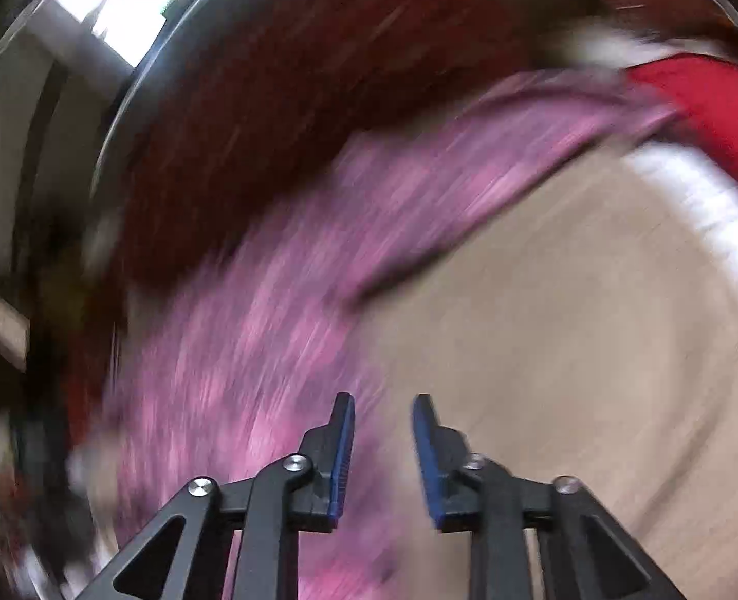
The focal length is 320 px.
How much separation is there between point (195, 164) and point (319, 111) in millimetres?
251

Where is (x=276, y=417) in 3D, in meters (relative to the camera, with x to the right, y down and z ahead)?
(-0.057, 0.071, 0.178)

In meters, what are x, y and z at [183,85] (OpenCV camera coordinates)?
(-0.301, -0.355, 0.360)

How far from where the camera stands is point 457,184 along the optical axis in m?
0.19

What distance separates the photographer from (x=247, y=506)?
5.9 cm

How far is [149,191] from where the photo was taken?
1.679 ft

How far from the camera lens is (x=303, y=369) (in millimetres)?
185

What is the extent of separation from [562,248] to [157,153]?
0.64 m

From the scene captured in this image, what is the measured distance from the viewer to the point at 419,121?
0.28 metres

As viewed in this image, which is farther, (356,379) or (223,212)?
(223,212)

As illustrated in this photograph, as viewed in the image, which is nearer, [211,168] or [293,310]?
[293,310]

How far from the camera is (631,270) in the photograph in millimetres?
102

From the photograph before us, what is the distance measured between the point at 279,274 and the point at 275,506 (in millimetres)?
222

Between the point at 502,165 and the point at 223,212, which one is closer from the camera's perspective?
the point at 502,165

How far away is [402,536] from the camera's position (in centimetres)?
10.6

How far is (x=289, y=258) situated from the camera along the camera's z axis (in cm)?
26.7

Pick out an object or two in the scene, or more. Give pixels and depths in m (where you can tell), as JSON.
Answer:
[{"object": "blanket", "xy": [551, 328], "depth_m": 0.116}, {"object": "garment", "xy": [249, 339]}]

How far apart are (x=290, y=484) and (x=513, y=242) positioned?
0.14 metres
